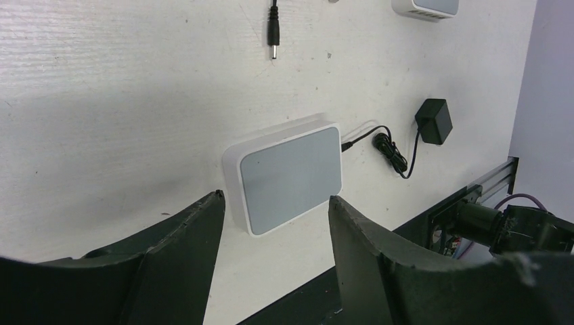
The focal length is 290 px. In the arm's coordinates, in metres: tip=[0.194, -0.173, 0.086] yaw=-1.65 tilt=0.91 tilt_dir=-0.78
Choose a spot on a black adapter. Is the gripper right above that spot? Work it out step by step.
Black adapter: pixel (433, 115)
Where the gripper would land: (208, 169)
Error right in the picture ≈ 0.277 m
Error up in the picture ≈ 0.028 m
Picture right, in the arm's axes = (cos(yaw), sin(yaw)) = (cos(-1.65), sin(-1.65)) = (-0.079, -0.997)
Picture up, in the arm's axes = (-sin(yaw), cos(yaw)) = (0.997, -0.079)
Move = error right × picture right + error up × picture up = 0.277 × (-0.079, -0.997) + 0.028 × (0.997, -0.079) = (0.006, -0.278) m
Goal = tip + move = (0.194, -0.173) + (0.006, -0.278) = (0.200, -0.451) m
Length of the move = √(0.006² + (-0.278)²) = 0.278 m
Lined up (within 0.02 m)? 0.278 ≥ 0.02, so no
